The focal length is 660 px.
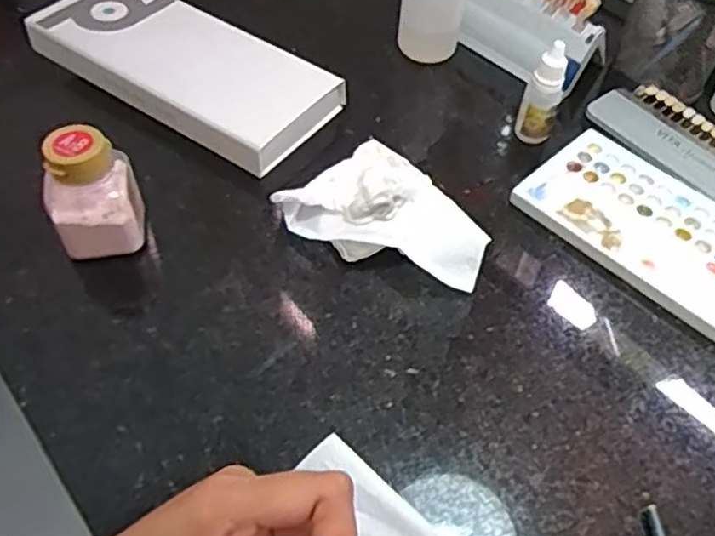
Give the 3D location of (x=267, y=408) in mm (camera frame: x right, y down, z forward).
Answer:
(-44, 69, 338)

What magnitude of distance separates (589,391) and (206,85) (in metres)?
0.313

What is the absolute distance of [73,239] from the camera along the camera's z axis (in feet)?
1.238

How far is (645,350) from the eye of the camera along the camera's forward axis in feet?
1.190

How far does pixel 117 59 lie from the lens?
464 mm

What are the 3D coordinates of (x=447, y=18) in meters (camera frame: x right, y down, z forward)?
(0.069, -0.193, 0.497)

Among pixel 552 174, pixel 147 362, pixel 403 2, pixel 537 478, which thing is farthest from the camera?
pixel 403 2

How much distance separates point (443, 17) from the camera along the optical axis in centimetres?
49.6

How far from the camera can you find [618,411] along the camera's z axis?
340 millimetres

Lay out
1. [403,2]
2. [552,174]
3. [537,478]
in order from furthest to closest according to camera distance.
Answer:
[403,2] > [552,174] > [537,478]

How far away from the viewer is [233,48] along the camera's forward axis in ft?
1.560

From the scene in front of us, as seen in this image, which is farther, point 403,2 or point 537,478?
point 403,2

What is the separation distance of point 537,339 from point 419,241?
8.6cm

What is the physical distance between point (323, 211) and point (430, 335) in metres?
0.102

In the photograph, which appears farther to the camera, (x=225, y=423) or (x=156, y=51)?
(x=156, y=51)

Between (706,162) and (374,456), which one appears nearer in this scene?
(374,456)

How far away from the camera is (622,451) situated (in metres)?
0.327

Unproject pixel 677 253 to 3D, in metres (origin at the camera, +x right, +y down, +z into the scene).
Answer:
(0.196, -0.009, 0.393)

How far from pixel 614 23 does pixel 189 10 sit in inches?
13.61

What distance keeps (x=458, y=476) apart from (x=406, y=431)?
3.3 cm

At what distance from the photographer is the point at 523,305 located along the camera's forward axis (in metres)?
0.377

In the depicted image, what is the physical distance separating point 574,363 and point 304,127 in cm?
23.1

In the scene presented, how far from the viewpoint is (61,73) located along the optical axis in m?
0.503
